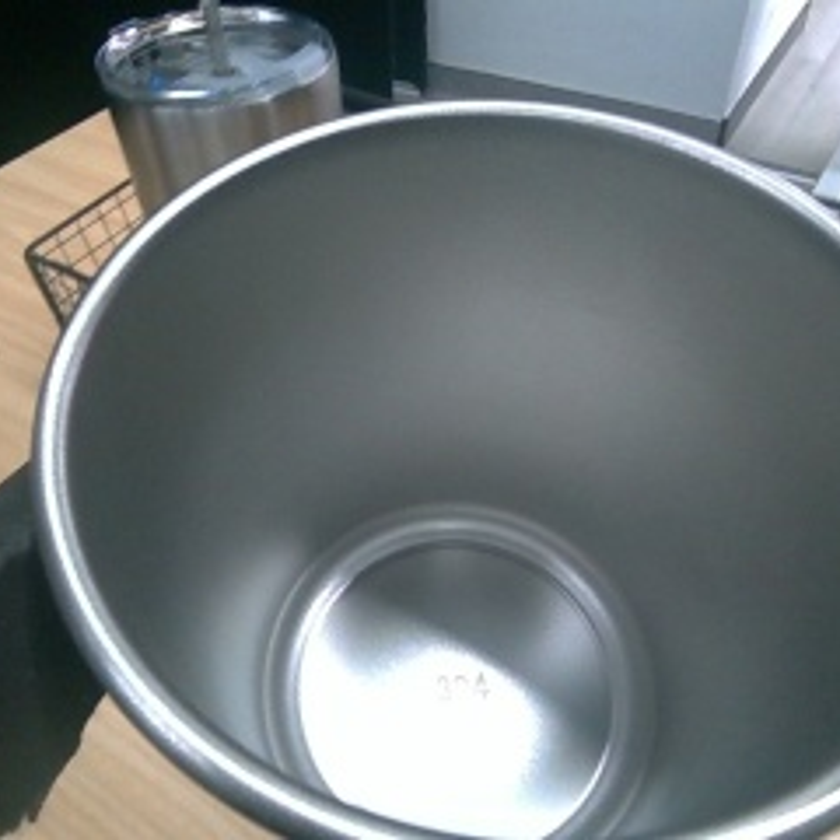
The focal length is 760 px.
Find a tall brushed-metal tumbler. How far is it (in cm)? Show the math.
Location: (218, 78)
Edge pixels: (118, 124), (334, 52)
Span in pixels = √((334 − 118)² + (124 − 52)²) = 228 px
Real span ≈ 8.0 cm
Distance = focal length × real span ÷ span in pixels = 760 × 8.0 ÷ 228 = 26.7 cm
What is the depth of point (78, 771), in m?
0.268
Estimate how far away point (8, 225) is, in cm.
52.0
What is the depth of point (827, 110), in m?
1.818
